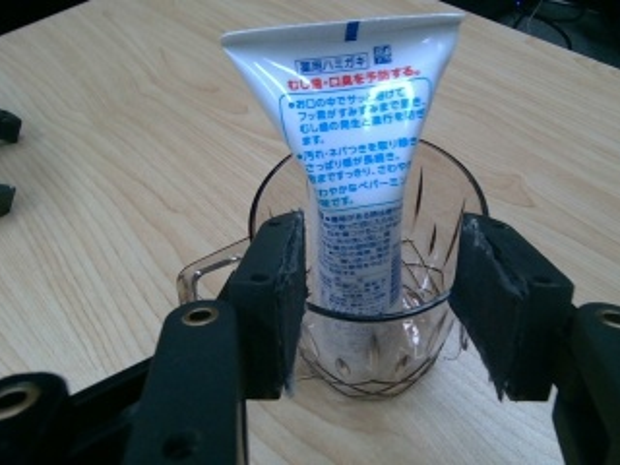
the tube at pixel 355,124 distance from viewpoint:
0.113 meters.
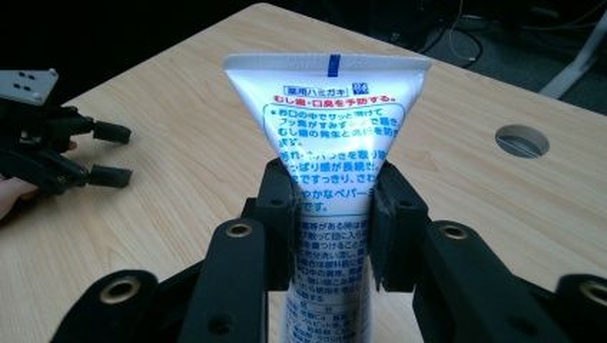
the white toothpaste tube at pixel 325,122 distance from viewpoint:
0.093 meters.
